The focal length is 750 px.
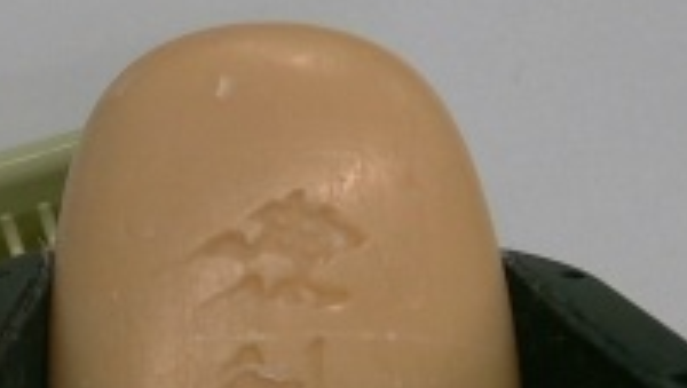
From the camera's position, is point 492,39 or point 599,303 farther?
point 492,39

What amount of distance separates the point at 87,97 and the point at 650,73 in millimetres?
164

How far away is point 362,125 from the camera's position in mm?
88

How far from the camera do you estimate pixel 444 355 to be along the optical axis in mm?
80

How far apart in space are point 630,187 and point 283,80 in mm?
154

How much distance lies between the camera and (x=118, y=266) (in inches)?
3.06

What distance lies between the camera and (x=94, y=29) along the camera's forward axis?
21.4 centimetres

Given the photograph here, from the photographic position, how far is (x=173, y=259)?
0.254 feet

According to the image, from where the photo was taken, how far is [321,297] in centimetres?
7.8

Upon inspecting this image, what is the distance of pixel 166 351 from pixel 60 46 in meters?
0.16

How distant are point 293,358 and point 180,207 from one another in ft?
0.07

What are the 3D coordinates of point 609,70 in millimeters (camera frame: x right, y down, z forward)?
(75, -35, 241)

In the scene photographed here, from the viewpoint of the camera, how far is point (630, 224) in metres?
0.21

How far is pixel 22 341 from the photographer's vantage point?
0.07 m

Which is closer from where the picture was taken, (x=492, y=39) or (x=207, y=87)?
(x=207, y=87)

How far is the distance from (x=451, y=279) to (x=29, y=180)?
10.4 centimetres

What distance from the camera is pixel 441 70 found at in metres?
0.23

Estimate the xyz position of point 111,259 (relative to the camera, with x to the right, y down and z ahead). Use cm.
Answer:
(-2.5, 0.7, 7.8)

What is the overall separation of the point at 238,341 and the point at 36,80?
15.4 centimetres

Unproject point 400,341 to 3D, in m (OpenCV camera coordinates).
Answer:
(0.006, 0.015, 0.079)
